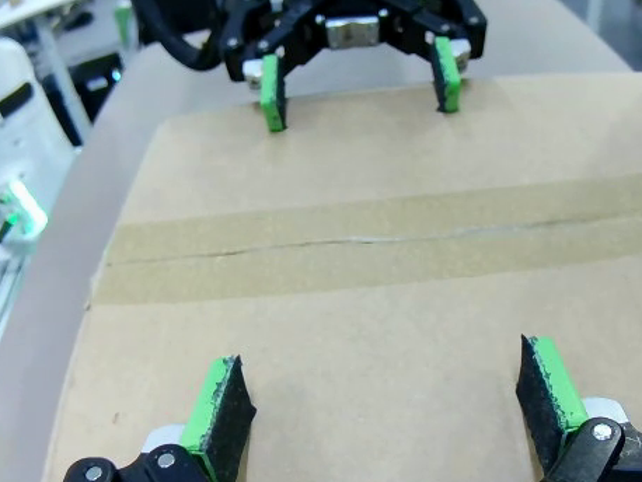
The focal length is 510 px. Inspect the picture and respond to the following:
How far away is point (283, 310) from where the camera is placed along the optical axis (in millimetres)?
177

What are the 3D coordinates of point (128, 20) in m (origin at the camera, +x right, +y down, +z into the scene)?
(-1.149, -1.287, 2.673)

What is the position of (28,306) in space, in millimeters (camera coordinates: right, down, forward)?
(-229, 50, 353)

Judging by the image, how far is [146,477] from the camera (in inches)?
3.63

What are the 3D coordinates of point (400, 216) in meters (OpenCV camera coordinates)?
(0.032, -0.010, 0.203)

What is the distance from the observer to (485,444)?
129 millimetres

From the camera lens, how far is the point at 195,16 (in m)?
1.477

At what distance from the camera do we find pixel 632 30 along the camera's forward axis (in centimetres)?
228.8

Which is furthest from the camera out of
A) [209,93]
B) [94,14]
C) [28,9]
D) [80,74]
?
[94,14]

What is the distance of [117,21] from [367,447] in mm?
3231

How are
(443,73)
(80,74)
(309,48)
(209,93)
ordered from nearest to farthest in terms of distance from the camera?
(443,73)
(309,48)
(209,93)
(80,74)

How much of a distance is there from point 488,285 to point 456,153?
0.265ft

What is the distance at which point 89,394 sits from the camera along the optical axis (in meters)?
0.161

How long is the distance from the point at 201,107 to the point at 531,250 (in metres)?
0.416

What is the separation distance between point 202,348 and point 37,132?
53.7 cm

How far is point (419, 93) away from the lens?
0.269 m

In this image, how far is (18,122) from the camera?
54.2 centimetres

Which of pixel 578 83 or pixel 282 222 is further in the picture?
pixel 578 83

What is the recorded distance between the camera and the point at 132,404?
0.157 metres

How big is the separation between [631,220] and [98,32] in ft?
11.468

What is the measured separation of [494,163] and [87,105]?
6.009 feet

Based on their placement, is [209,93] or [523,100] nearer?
[523,100]

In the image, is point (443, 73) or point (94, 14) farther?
point (94, 14)
